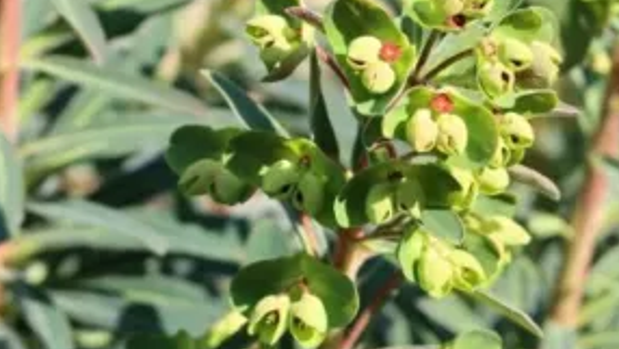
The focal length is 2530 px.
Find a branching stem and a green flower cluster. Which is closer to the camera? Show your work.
Branching stem: pixel (5, 27), depth ≈ 61.8 cm
Green flower cluster: pixel (403, 131), depth ≈ 48.5 cm
Compare the depths: 48.5 < 61.8
Closer: green flower cluster
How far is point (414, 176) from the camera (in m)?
0.49
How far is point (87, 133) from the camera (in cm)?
64.5
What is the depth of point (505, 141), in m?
0.49
